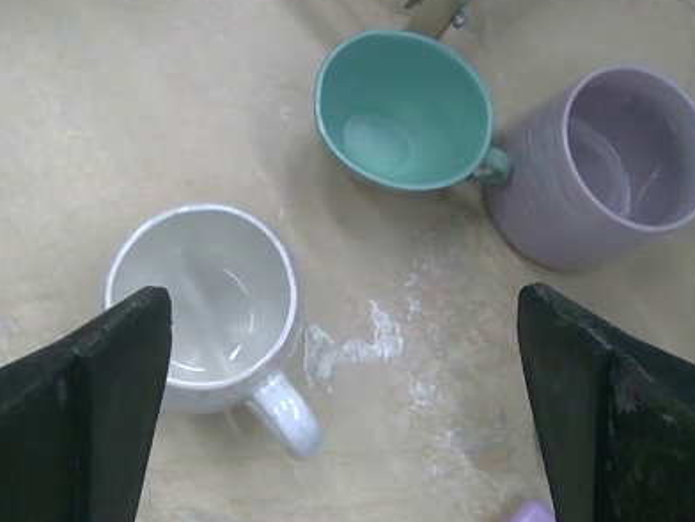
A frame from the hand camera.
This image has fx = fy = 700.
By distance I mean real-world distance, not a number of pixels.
Question: Can you estimate how far the spot at pixel (20, 387) is from the spot at pixel (389, 16)?
Answer: Estimated: 38.3 cm.

Question: Can you estimate how far the spot at pixel (660, 29) is from the spot at pixel (84, 366)?
Answer: Estimated: 48.7 cm.

Question: Can you estimate how far the spot at pixel (20, 293) is from the spot at pixel (275, 190)?
Answer: Estimated: 14.3 cm.

Question: Judge whether the spot at pixel (389, 16) lies more than 50 cm away from the camera. Answer yes or no.
Answer: no

Question: Distance of the spot at pixel (20, 387) from the lens?
Answer: Around 9.2 cm.

